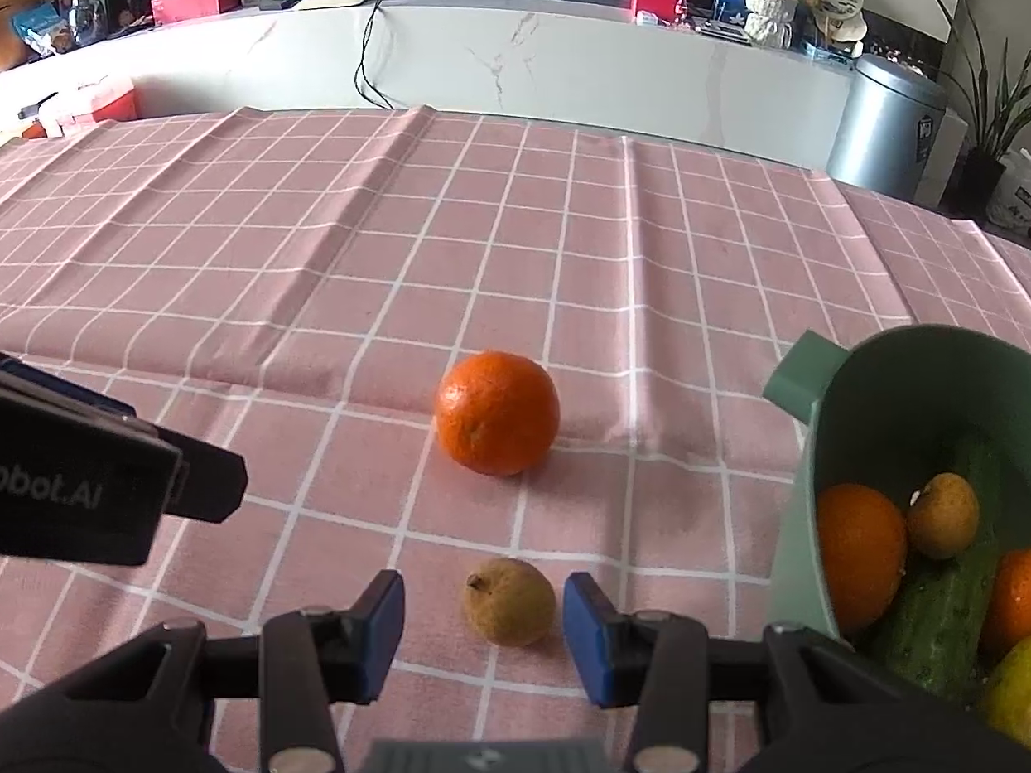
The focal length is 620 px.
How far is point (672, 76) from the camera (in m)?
1.327
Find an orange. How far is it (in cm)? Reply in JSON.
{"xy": [498, 413], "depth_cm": 20.0}
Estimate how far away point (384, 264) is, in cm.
31.2
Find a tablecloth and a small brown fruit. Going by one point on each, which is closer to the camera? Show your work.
Tablecloth: at (330, 278), depth ≈ 30.1 cm
Small brown fruit: at (510, 601), depth ≈ 16.8 cm
Compare the depths: 16.8 < 30.1
Answer: small brown fruit
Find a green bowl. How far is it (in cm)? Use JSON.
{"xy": [802, 510], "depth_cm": 12.5}
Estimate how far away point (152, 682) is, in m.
0.069
